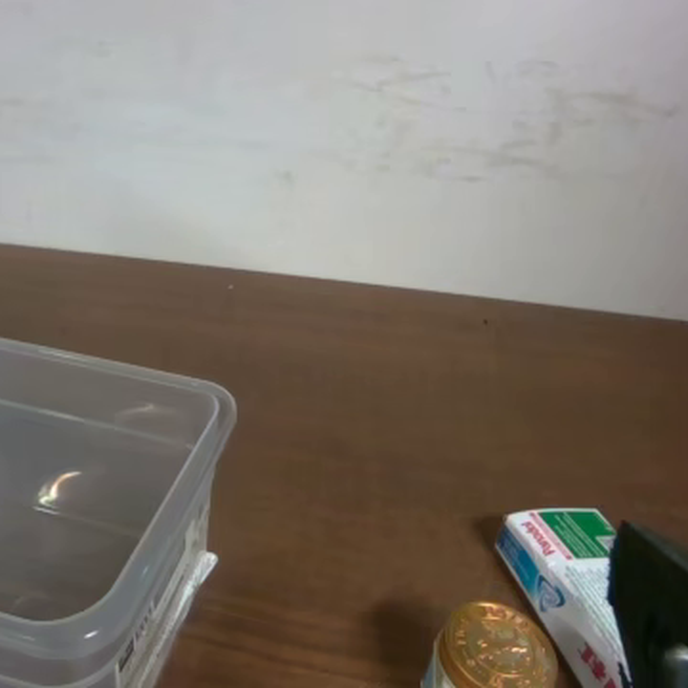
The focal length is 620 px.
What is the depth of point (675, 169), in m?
0.543
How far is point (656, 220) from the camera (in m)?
0.567
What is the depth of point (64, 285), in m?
0.587
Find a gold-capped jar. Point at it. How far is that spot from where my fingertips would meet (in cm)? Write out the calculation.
Where the fingertips would meet: at (260, 569), depth ≈ 9.5 cm
Gold-capped jar: at (494, 652), depth ≈ 21.9 cm
Ahead = object depth - fingertip depth = 21.9 - 9.5 = 12.4 cm
Right of the fingertips ≈ 8.3 cm
Down from the fingertips ≈ 7.6 cm
Straight-line distance = sqrt(ahead^2 + right^2 + down^2) = sqrt(12.4^2 + 8.3^2 + 7.6^2) = 16.7 cm
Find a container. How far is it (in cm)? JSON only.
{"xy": [35, 450], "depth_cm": 30.7}
